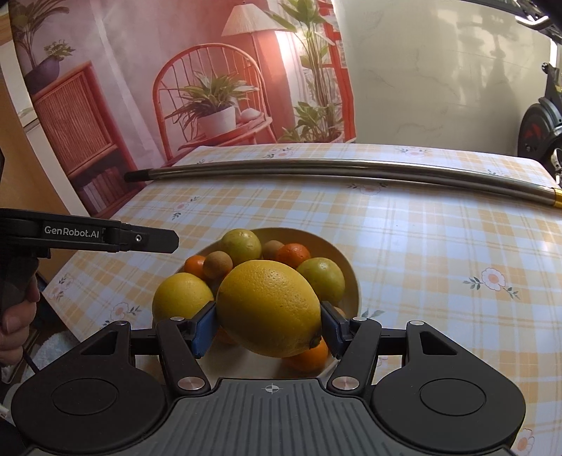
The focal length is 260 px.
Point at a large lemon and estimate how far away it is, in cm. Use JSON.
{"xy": [268, 307], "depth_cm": 10.9}
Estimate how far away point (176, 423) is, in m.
0.04
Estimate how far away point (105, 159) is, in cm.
64.5
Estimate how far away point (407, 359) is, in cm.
6.5
